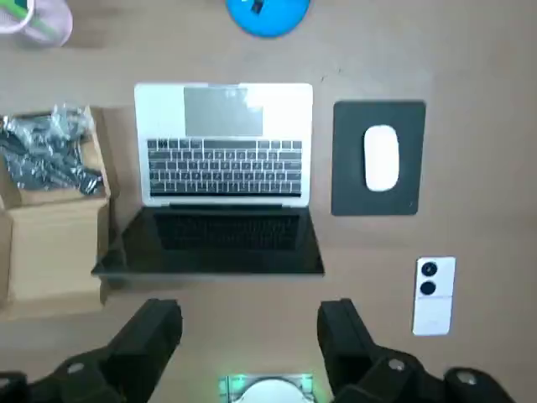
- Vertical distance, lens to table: 58.8 centimetres.
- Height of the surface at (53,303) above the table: 10.8 centimetres.
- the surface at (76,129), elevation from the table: 5.6 centimetres.
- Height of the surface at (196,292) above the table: 0.0 centimetres.
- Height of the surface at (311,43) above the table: 0.0 centimetres.
